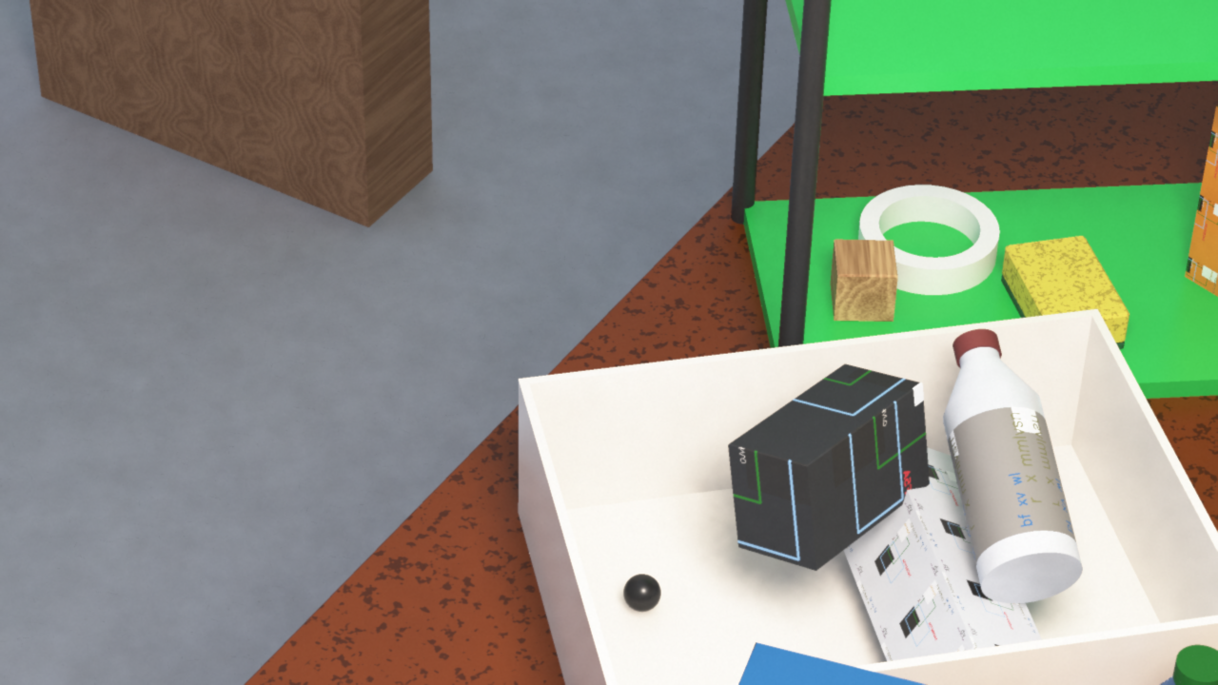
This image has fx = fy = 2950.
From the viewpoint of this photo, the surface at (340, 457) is 11.1 feet away.
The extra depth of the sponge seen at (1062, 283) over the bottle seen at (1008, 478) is 1.0 feet.
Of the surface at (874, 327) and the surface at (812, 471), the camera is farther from the surface at (874, 327).
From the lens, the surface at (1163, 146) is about 7.7 feet away.
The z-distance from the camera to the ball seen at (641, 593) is 6.3 feet.
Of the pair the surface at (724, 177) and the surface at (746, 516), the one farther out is the surface at (724, 177).
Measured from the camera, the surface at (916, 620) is 6.1 feet away.
